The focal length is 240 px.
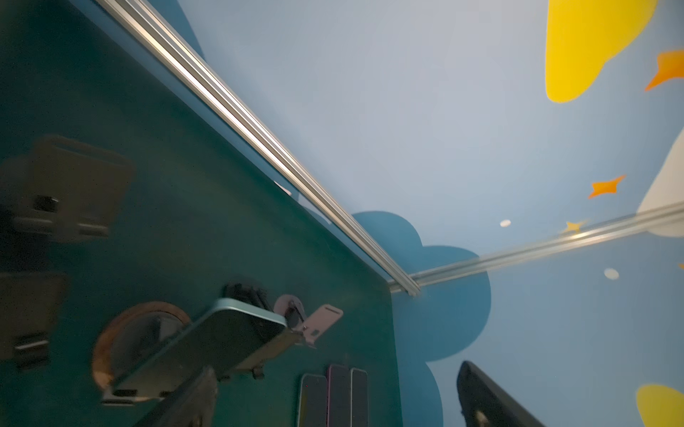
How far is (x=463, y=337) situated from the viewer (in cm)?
72.5

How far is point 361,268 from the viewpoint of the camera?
74.0 cm

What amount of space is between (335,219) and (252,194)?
188 mm

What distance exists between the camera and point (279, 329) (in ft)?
0.673

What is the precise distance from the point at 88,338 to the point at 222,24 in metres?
0.371

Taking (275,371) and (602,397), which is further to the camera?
(602,397)

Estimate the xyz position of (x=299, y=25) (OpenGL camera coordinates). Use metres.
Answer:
(-0.050, 0.257, -0.312)

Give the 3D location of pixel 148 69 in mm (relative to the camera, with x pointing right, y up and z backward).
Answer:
(-278, 230, -352)

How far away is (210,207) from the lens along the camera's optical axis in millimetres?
373

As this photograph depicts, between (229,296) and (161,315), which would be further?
(229,296)

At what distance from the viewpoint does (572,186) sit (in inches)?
20.50

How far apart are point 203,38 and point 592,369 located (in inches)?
38.60

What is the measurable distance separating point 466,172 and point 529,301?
1.447 feet

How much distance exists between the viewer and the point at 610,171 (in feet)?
1.596

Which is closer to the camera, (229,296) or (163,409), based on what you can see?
(163,409)

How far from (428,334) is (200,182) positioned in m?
0.757

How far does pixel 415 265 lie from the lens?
0.813 meters

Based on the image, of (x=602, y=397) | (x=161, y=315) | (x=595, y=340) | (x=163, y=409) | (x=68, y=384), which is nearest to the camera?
(x=163, y=409)

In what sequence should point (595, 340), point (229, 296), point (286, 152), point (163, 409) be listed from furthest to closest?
point (595, 340) → point (286, 152) → point (229, 296) → point (163, 409)

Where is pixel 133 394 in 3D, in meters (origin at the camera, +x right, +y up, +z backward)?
(-0.171, -0.123, -0.199)

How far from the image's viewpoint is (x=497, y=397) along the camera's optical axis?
0.070 metres

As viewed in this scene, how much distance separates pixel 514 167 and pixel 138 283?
2.130 feet

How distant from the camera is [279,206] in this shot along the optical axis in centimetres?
50.9
